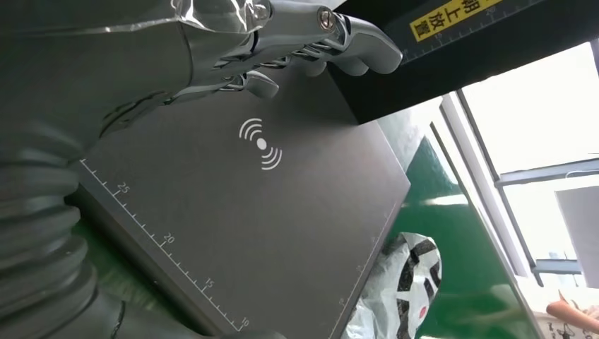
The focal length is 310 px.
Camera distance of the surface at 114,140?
8.0 inches

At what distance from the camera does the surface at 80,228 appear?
7.5 inches

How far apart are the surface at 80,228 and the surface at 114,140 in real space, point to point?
2.3 inches

